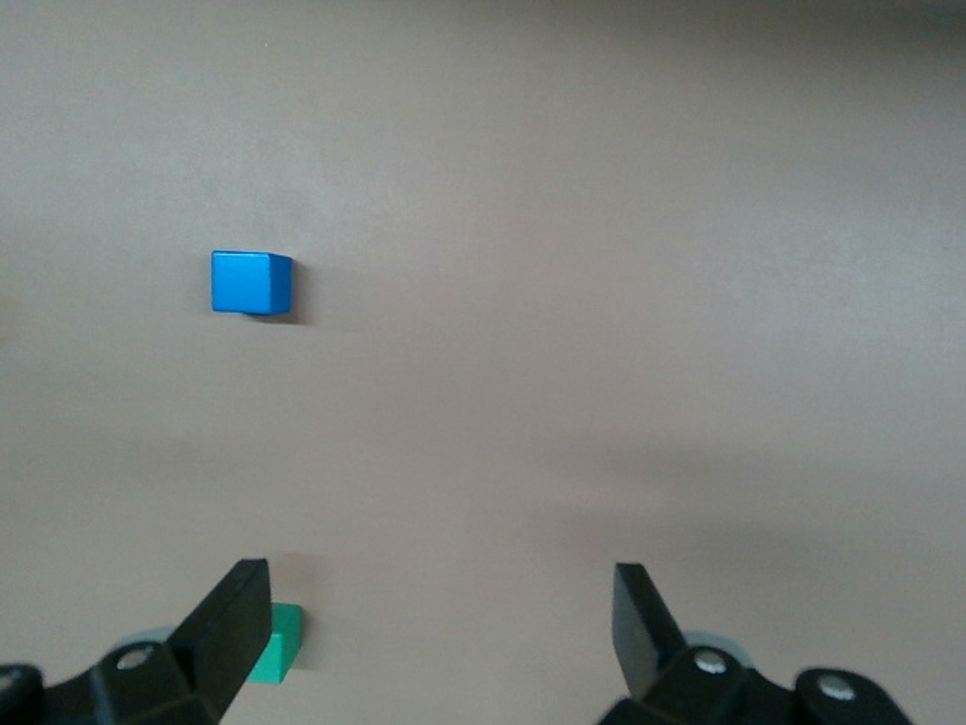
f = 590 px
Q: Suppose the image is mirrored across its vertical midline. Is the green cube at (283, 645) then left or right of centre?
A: right
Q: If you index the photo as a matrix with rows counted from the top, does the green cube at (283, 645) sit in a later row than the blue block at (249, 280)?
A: yes
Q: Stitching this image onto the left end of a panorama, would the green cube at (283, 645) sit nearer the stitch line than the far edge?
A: no
